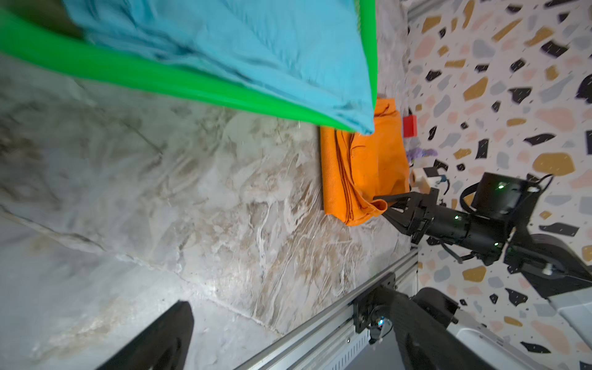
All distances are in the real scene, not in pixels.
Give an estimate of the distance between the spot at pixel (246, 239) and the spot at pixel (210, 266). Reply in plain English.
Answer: Looks like 5.1 cm.
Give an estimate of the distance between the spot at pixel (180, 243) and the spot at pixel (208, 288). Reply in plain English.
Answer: Looks like 5.9 cm.
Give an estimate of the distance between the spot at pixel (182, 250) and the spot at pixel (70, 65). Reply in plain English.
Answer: Looks like 16.5 cm.
